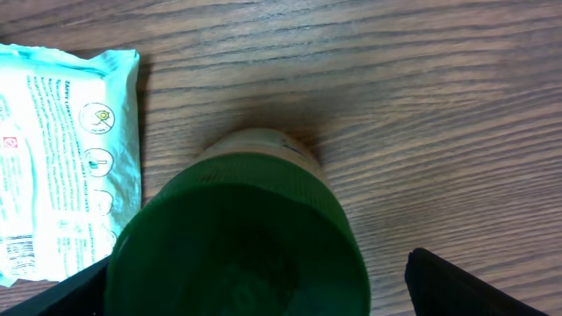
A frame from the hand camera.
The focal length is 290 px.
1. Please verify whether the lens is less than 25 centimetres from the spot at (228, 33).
yes
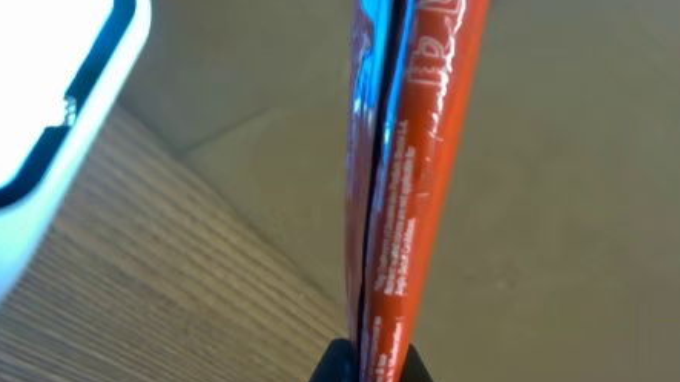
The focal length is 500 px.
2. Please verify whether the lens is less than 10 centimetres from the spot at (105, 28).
no
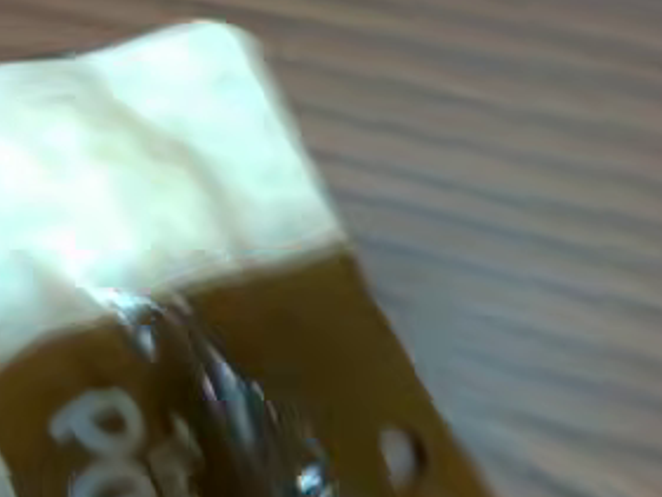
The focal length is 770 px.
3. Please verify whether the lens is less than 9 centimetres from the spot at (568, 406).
no
